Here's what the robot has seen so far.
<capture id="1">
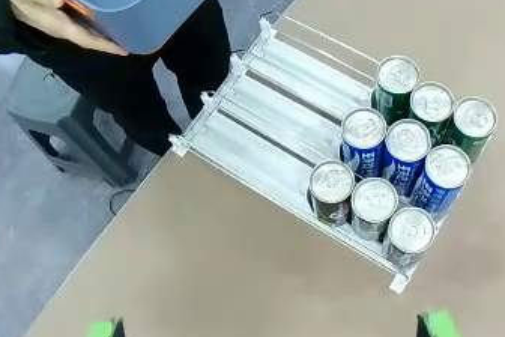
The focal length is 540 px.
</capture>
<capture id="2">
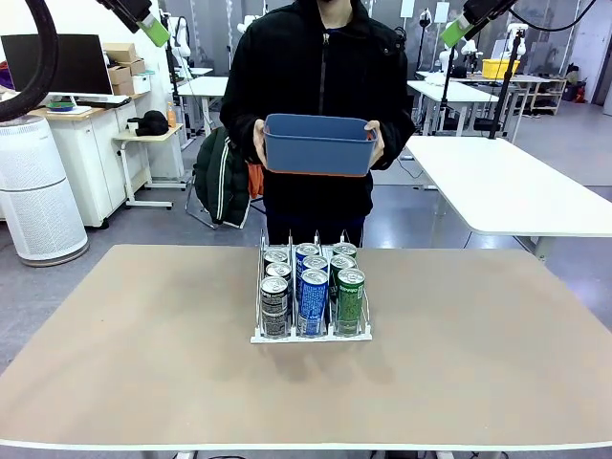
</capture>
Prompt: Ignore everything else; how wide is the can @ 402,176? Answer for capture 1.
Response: 42mm.

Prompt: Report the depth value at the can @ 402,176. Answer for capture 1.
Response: 613mm.

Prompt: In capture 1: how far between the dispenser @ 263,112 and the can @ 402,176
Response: 249mm.

